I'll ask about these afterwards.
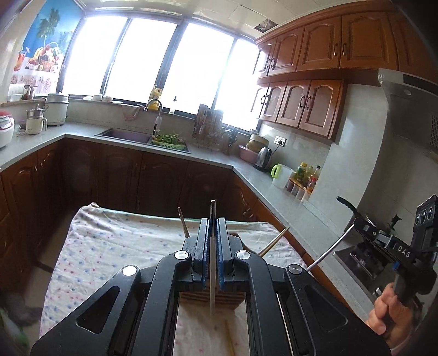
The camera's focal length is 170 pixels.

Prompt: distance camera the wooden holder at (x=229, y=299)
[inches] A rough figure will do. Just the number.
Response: 12

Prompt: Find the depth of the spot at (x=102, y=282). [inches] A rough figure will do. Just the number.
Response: 11

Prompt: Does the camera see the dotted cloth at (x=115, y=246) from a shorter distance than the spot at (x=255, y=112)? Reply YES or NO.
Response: YES.

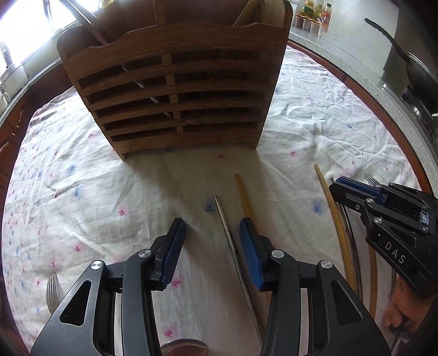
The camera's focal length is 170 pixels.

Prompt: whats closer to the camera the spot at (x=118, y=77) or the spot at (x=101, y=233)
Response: spot at (x=118, y=77)

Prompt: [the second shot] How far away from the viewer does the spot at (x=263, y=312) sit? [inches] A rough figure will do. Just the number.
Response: 4

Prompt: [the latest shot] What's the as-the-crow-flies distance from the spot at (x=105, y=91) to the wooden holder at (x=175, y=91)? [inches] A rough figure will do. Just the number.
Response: 2

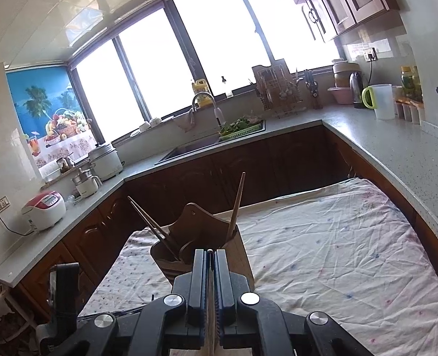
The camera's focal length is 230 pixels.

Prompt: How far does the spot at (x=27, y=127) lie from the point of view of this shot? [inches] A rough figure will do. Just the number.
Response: 56

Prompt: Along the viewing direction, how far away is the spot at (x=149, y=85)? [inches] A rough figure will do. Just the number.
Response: 81

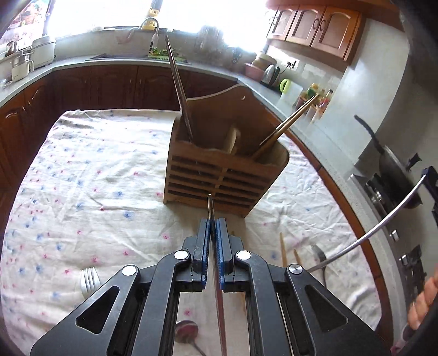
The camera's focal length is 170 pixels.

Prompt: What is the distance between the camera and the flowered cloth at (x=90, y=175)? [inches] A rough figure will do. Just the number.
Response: 9

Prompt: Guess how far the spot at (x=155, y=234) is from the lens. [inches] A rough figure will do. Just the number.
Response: 8

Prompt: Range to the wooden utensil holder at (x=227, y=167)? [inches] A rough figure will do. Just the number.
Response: 8

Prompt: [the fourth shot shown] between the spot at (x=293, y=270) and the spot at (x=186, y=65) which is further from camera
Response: spot at (x=186, y=65)

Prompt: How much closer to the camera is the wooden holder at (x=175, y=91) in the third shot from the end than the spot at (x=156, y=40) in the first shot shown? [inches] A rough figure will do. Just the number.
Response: 50

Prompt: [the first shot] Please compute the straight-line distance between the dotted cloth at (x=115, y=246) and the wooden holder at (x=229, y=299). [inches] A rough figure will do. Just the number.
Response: 13

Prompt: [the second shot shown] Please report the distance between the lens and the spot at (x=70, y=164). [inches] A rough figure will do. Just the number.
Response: 6

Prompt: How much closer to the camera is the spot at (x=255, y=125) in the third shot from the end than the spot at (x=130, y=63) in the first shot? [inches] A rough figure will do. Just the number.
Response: 51

